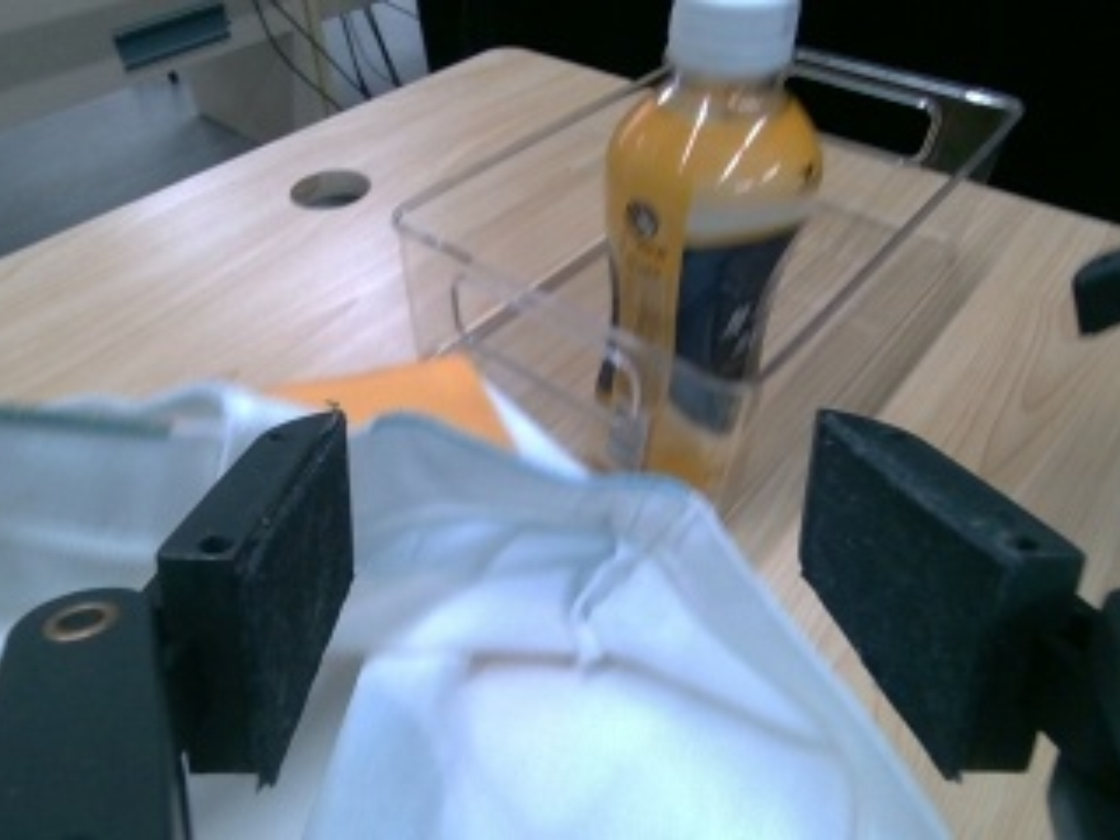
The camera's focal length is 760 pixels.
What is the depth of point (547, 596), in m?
0.220
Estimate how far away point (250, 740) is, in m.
0.071
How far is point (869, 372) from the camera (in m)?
0.332
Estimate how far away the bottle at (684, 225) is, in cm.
21.8
